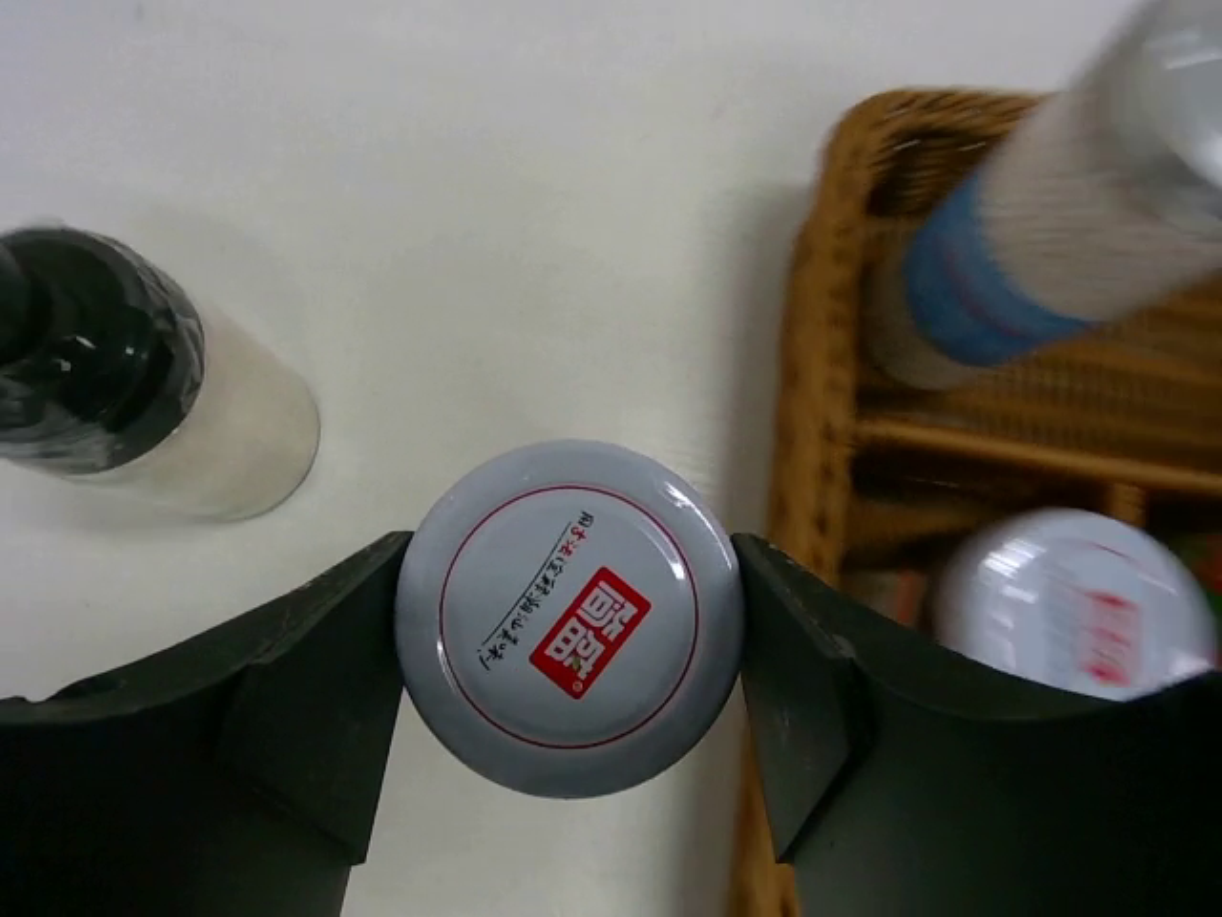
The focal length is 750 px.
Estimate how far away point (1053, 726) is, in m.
0.043
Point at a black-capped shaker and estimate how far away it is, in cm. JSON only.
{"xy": [134, 383], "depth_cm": 16.9}
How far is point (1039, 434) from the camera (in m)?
0.283
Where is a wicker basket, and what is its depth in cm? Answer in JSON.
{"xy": [812, 383], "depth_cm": 23.2}
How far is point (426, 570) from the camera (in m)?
0.124
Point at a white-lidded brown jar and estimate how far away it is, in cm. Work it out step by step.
Pixel: (568, 616)
Edge pixels: (569, 442), (569, 797)
Apparent size = 797 − 442 = 355 px
Physical size ≈ 5.8 cm
Depth = focal length × physical size / apparent size = 750 × 5.8 / 355 = 12.3 cm
